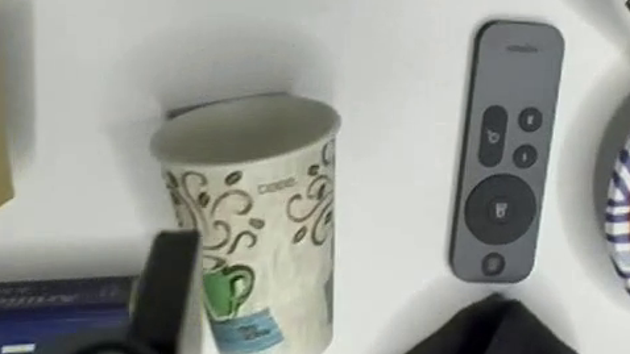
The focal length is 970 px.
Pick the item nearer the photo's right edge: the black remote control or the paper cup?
the black remote control

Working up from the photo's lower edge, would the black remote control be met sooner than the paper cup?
no

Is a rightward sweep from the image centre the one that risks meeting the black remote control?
yes

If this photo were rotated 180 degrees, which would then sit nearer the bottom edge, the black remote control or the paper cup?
the black remote control

